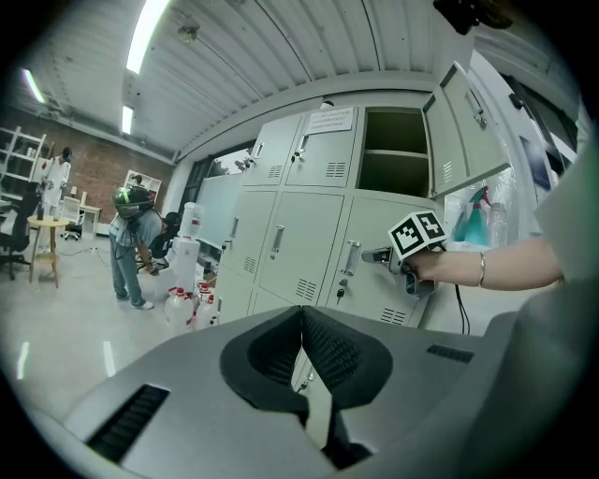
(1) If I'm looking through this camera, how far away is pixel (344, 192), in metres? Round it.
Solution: 0.46 metres
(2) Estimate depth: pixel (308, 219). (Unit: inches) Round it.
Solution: 20 inches
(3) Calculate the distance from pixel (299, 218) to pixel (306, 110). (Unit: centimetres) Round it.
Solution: 168 centimetres
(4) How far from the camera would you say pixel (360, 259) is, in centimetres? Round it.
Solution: 41 centimetres
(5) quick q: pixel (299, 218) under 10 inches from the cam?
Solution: no
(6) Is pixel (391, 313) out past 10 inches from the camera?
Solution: yes
